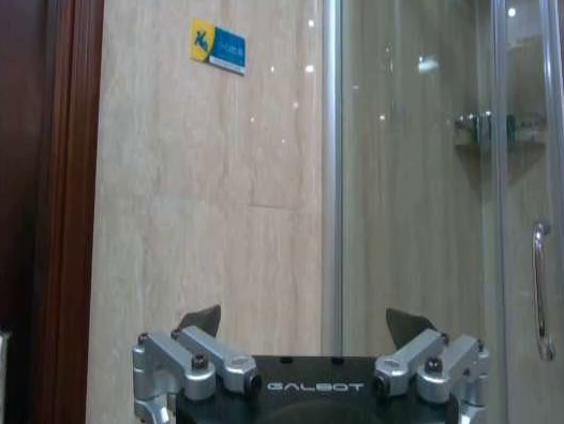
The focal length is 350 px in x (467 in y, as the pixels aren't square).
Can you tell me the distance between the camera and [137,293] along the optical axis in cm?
59.9

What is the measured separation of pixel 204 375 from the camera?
125 millimetres

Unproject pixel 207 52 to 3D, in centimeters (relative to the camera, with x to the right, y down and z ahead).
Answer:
(-14.9, -24.1, 69.5)

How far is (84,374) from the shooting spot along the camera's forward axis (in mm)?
533

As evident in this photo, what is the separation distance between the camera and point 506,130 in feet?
1.821

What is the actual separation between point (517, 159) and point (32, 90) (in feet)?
2.628

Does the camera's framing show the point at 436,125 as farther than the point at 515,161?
Yes

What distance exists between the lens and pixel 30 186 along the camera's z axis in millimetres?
578

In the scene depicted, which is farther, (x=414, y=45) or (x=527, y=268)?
(x=414, y=45)

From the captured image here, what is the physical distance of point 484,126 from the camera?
0.582 m

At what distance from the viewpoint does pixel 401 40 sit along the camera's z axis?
2.372 ft

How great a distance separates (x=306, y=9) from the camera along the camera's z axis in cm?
85.0

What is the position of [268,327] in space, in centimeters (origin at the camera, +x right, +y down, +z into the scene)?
(-2.8, 18.2, 74.0)

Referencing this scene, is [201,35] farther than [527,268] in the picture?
Yes

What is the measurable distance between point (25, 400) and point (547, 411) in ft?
2.578

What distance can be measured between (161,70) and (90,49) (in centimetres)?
11.9

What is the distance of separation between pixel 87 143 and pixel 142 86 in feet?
0.413

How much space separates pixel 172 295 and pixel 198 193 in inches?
5.87

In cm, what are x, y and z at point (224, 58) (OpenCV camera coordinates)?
(-11.8, -23.9, 71.6)

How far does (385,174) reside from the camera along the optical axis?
0.733m

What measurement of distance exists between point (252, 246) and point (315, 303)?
19.5 cm
